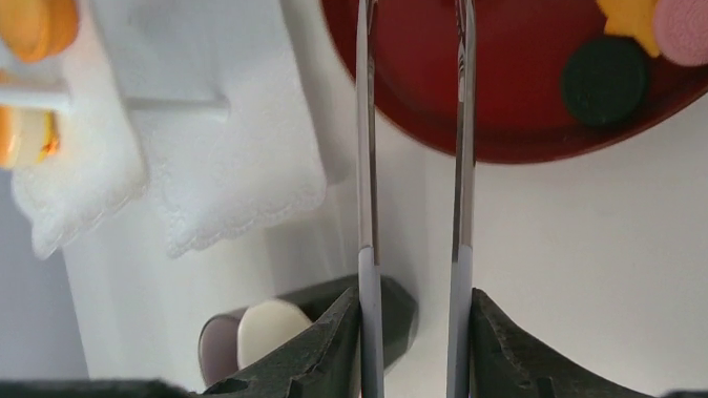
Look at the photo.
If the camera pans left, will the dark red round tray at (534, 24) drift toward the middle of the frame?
no
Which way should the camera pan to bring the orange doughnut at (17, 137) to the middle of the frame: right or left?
left
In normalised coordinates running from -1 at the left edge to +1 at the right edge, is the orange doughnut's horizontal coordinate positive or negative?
negative
